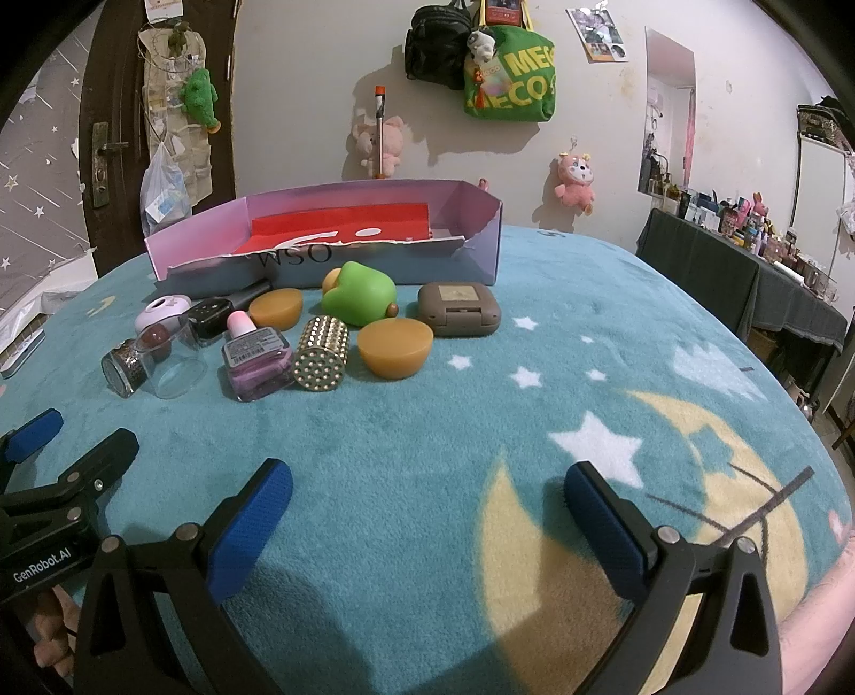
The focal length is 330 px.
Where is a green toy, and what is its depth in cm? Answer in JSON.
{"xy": [363, 295], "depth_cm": 18.2}
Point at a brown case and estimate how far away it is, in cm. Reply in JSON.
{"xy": [449, 307], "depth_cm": 18.1}
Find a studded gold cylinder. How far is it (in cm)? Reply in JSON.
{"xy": [325, 341], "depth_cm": 14.3}
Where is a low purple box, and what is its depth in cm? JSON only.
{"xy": [194, 261], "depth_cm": 20.3}
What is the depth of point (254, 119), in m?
0.91
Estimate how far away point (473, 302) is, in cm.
18.6
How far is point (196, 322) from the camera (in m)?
0.17
